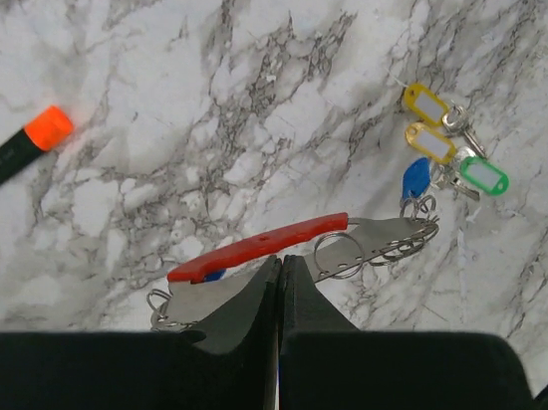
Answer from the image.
Which sits nearest the claw tips: the orange-capped black marker near (51, 127) or the blue key near (415, 180)?
(1) the blue key (2) the orange-capped black marker
Answer: (1) the blue key
Sideways adjustment for the green key near (482, 174)?
(1) 17.0 centimeters to the right (2) 17.0 centimeters to the left
Answer: (1) 17.0 centimeters to the right
Along the tool's pointing axis, how far past the tip is the green key near (482, 174)?
(1) 12.1 centimeters (2) 17.0 centimeters
Answer: (2) 17.0 centimeters
